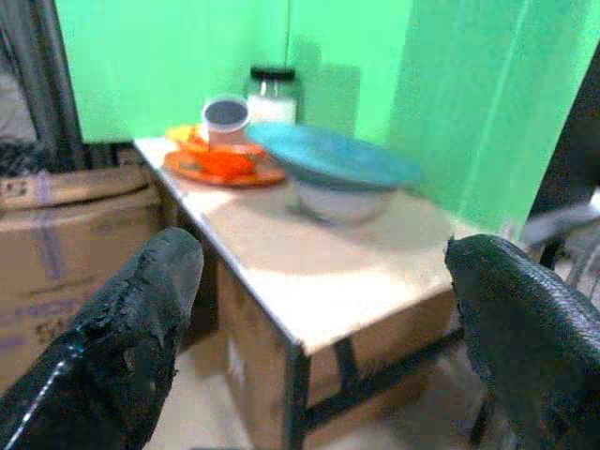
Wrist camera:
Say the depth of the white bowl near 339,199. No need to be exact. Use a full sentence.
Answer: The range from the camera to the white bowl near 339,199 is 43 centimetres.
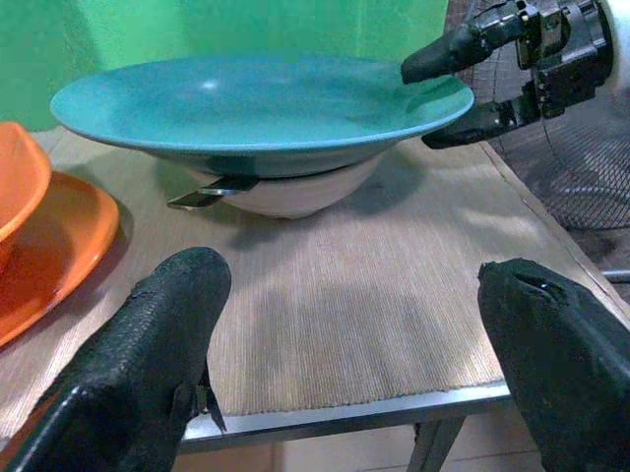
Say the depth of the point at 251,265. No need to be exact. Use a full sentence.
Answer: The range from the camera to the point at 251,265 is 24 centimetres.
